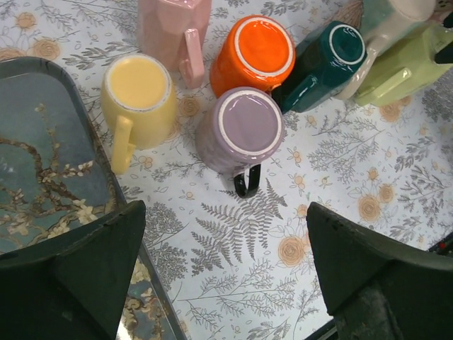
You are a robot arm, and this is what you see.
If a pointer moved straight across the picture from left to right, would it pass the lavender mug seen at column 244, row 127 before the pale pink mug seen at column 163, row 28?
No.

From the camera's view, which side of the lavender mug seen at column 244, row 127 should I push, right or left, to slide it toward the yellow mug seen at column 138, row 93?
Right.

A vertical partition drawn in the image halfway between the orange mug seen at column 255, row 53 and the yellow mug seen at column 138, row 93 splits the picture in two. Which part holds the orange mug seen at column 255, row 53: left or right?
Right.

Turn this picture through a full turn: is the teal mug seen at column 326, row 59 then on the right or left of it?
Right.

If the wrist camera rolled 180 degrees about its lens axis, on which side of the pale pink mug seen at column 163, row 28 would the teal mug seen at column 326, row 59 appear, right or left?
Left.

